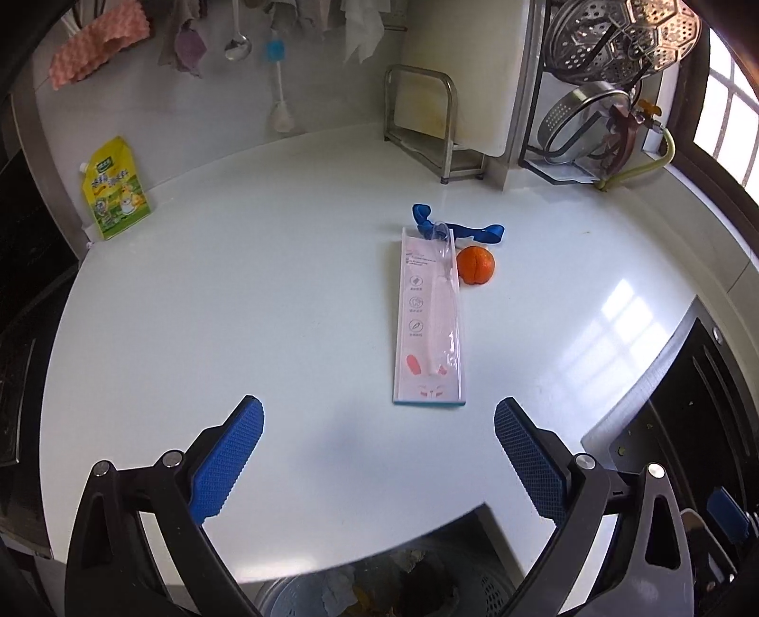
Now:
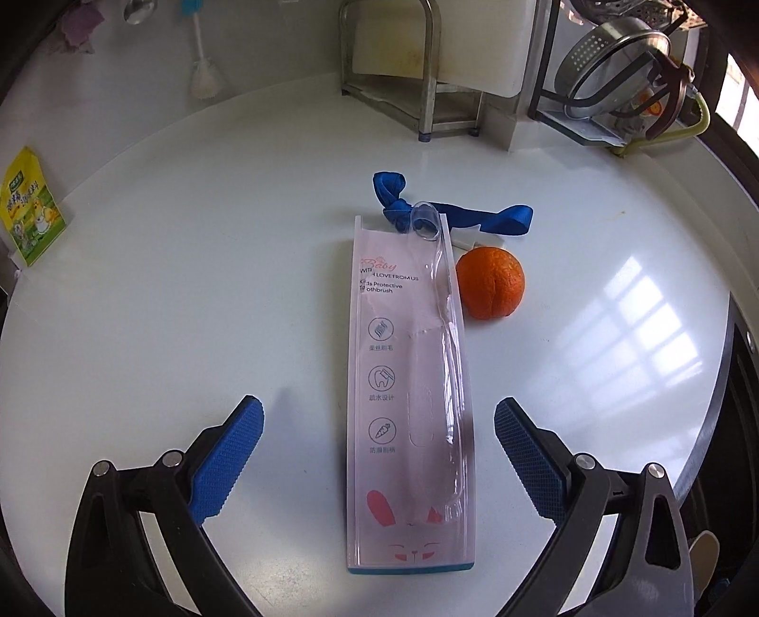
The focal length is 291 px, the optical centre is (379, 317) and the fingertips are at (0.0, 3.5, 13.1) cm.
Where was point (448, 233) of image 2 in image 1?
[453, 239]
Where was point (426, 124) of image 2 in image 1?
[445, 171]
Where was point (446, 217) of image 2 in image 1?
[452, 231]
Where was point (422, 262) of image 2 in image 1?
[439, 253]
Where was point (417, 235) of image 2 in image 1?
[436, 240]
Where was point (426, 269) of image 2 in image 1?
[440, 254]
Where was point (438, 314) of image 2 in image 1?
[446, 276]
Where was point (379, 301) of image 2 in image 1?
[415, 268]
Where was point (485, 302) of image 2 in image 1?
[471, 272]
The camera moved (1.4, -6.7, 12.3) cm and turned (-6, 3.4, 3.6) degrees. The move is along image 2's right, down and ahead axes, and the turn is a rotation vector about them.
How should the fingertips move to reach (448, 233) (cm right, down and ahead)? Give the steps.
In image 1: (453, 239)
Lens distortion: too large to triangulate
Estimated depth: about 15.9 cm
Right of the camera: about 3.9 cm
Down from the camera: about -4.8 cm
Offset = (right, down, depth) - fingertips = (3.9, -4.8, 15.9) - (0.0, 3.5, 13.1) = (3.9, -8.3, 2.8) cm
Is that point where the fingertips would close? no
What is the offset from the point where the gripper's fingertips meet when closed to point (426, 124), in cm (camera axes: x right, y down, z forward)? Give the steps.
In image 1: (445, 171)
Lens distortion: too large to triangulate
Estimated depth: about 23.7 cm
Right of the camera: about 4.5 cm
Down from the camera: about -18.9 cm
Offset = (right, down, depth) - fingertips = (4.5, -18.9, 23.7) - (0.0, 3.5, 13.1) = (4.5, -22.4, 10.6) cm
Is that point where the fingertips would close? no
